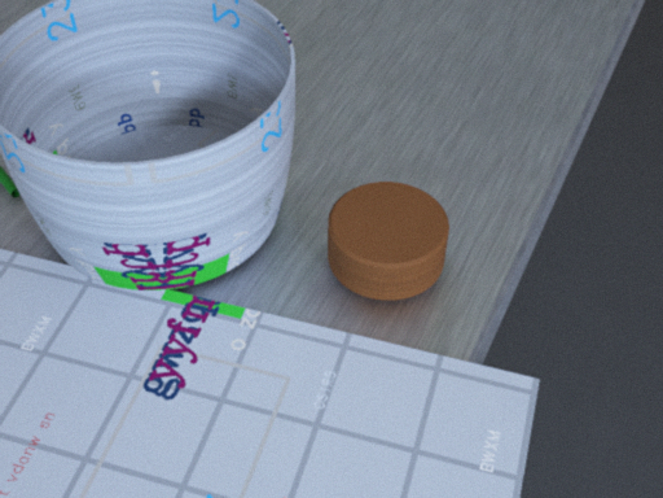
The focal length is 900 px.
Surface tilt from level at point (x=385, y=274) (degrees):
89 degrees
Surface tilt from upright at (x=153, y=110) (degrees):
13 degrees
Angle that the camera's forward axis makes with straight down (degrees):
43 degrees
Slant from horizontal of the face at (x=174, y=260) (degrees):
81 degrees
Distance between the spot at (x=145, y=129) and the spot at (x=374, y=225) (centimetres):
12.3 centimeters
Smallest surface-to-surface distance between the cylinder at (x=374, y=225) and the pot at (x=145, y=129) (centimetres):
2.0 centimeters
